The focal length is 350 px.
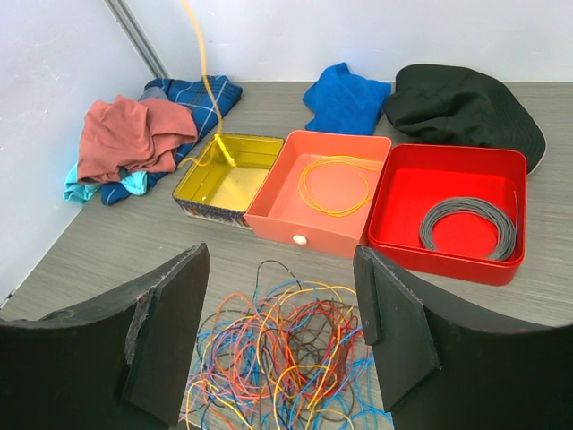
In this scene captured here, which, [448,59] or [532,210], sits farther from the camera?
[448,59]

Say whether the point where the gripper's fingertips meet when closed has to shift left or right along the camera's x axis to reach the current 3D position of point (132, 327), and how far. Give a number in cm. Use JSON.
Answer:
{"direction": "left", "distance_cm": 3.2}

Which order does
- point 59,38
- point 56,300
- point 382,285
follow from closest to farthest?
point 382,285, point 56,300, point 59,38

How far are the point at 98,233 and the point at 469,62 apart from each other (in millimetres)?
790

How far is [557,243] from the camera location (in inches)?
17.82

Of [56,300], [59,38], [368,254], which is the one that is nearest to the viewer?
[368,254]

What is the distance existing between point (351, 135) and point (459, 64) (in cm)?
26.9

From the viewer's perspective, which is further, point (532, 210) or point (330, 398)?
point (532, 210)

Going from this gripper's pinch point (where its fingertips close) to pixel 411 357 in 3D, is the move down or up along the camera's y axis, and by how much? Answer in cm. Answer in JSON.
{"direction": "down", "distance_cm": 1.8}

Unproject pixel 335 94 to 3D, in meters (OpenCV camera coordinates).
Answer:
(0.091, -0.230, 0.671)

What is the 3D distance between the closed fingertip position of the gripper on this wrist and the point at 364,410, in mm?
341

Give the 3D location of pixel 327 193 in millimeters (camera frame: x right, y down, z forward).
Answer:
(67, -35, 603)

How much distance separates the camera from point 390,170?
56.3 cm

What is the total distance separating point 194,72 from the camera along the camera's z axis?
931 millimetres

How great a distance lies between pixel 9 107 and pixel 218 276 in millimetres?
547

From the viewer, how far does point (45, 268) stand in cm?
69.2

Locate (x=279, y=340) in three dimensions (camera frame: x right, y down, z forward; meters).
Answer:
(-0.011, 0.171, 0.476)

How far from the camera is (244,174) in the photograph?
687 millimetres

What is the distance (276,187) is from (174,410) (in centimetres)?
51.8

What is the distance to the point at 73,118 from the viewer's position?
2.598 ft

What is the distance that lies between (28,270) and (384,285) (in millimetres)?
885

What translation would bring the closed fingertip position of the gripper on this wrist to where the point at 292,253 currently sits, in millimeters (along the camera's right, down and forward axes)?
(10, 43, 406)

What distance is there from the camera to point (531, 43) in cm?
57.5

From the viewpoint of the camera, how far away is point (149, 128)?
719 mm

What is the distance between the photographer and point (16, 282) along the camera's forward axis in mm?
746

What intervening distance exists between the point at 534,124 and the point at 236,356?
57.2 centimetres

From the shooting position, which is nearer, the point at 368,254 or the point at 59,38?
the point at 368,254
